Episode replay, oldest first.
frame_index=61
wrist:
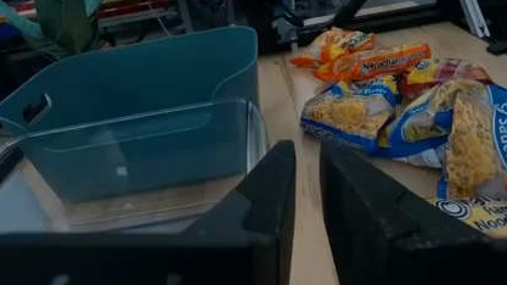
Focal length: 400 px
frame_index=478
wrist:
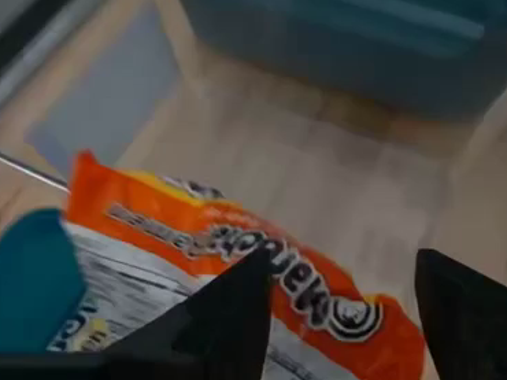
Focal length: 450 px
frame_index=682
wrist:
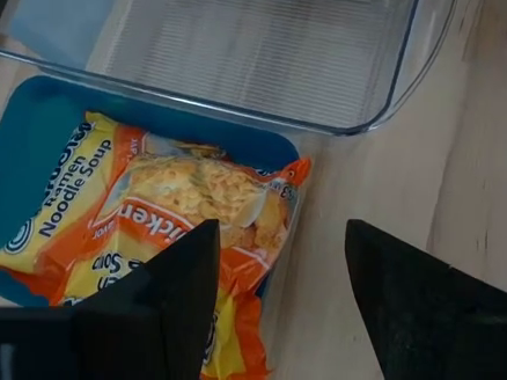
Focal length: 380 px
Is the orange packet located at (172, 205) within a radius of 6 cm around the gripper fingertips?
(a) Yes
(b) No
(b)
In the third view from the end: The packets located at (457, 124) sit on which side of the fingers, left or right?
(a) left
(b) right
(b)
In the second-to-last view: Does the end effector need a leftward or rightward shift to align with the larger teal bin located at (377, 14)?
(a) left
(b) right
(b)
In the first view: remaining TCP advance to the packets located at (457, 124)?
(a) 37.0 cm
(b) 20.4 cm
(b)
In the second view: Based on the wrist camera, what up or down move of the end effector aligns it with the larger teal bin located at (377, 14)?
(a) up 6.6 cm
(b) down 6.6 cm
(a)
